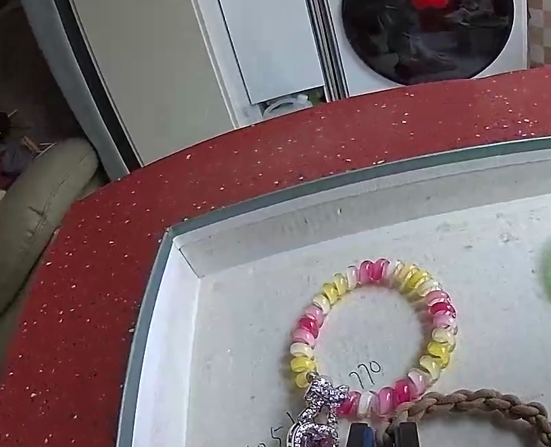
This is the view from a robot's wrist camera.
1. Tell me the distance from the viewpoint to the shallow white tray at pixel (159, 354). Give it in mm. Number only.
162
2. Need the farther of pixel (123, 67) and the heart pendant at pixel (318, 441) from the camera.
pixel (123, 67)
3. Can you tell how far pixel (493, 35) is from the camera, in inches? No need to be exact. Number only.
41
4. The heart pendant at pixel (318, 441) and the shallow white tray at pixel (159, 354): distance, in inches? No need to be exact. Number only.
3
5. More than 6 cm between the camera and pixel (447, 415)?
yes
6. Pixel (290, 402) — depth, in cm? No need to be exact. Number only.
14
